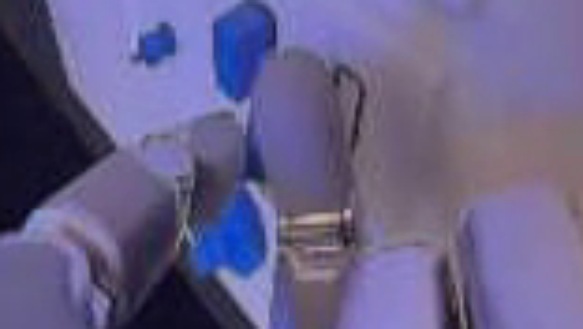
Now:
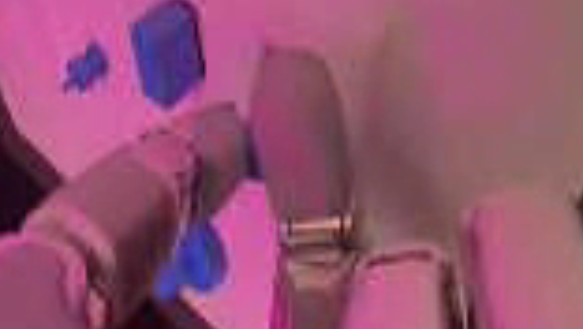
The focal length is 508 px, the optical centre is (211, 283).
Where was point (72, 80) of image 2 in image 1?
[141, 55]
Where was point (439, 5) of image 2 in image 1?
[501, 63]
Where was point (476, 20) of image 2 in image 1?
[533, 83]
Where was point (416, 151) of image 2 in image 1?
[464, 186]
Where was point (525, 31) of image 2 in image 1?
[574, 101]
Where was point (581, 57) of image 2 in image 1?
out of view
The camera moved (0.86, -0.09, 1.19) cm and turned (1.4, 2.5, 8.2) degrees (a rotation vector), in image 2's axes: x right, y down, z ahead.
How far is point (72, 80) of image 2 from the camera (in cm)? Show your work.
Match in image 1: (141, 55)
Lens distortion: too large to triangulate
Estimated depth ≈ 20.5 cm
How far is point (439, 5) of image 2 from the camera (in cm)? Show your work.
Match in image 1: (501, 63)
Lens distortion: too large to triangulate
Estimated depth ≈ 8.9 cm
